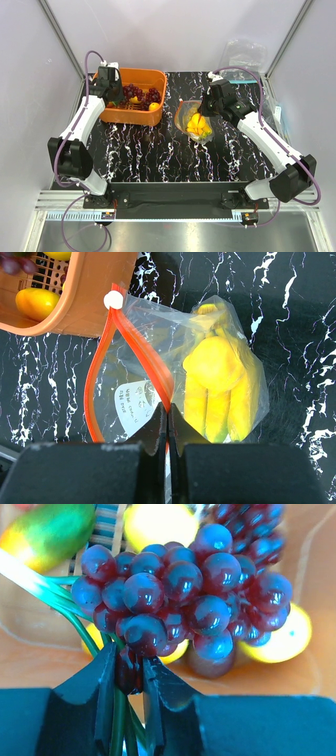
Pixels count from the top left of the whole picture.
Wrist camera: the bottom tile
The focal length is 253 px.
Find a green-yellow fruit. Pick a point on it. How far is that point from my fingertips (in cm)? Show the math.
Where the fingertips would meet: at (129, 651), depth: about 14.9 cm
Green-yellow fruit: at (48, 531), depth: about 22.4 cm
Forward = object depth - fingertip depth = 22.4 - 14.9 = 7.5 cm
Right of the fingertips: about -7.4 cm
Down from the fingertips: about -9.7 cm
Straight-line distance = sqrt(forward^2 + right^2 + down^2) = sqrt(7.5^2 + (-7.4)^2 + (-9.7)^2) = 14.3 cm
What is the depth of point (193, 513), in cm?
30.8
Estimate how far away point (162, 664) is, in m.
0.106
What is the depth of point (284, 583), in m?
0.122
